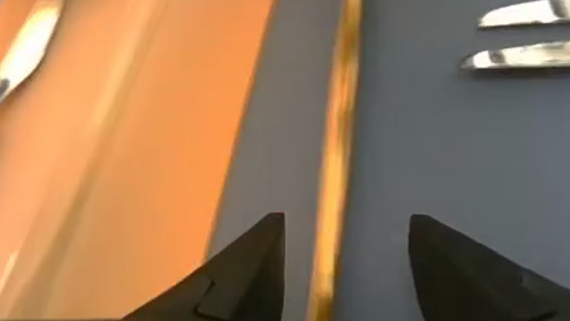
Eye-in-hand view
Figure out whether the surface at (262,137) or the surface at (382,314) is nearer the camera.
The surface at (382,314)
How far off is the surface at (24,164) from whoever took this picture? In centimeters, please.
17.1 cm
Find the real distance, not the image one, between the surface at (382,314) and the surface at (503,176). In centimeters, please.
5.1 cm
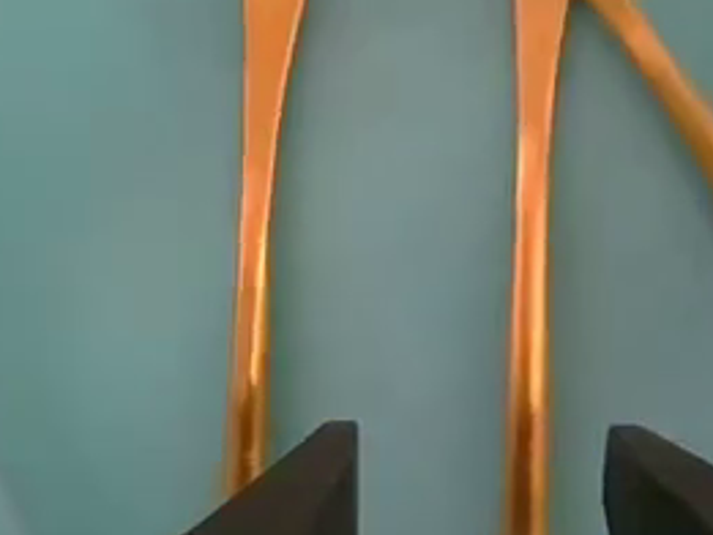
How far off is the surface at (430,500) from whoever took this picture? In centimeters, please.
15.4 cm
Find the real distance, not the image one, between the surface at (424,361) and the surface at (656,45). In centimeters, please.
6.8 cm
